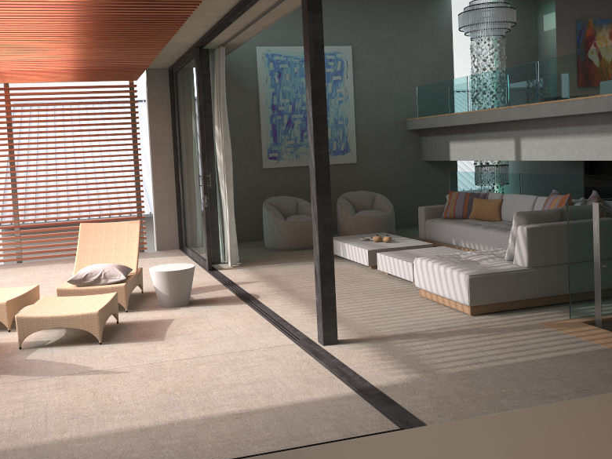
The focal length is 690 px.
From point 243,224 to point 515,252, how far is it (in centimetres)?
611

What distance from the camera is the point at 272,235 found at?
34.8ft

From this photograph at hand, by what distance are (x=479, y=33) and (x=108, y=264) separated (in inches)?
336

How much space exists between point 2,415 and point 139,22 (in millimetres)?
3638

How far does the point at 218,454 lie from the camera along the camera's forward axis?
3.63 metres

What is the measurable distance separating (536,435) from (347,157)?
10.8 m

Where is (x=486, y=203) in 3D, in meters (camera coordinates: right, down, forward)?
(2.53, -0.37, 9.86)

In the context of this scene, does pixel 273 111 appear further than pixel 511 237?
Yes

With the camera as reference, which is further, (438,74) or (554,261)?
(438,74)

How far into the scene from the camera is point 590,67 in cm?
841

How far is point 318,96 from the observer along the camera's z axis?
5.23 meters

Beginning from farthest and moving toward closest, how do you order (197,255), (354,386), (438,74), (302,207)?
(438,74)
(302,207)
(197,255)
(354,386)

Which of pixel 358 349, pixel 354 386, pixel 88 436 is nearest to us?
pixel 88 436

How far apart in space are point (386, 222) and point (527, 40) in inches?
202

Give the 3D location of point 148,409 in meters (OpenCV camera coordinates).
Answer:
(-0.97, 1.10, 4.30)

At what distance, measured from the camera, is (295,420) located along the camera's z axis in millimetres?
4043

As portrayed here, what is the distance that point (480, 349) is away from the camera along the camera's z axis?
5185mm

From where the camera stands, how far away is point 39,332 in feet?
20.7

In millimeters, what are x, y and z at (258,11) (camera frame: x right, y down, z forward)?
(-483, -2223, 6946)

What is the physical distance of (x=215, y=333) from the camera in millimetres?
6025

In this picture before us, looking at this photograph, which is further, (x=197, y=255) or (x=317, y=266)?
(x=197, y=255)

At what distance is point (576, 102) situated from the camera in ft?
27.6

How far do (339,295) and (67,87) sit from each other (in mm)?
6069
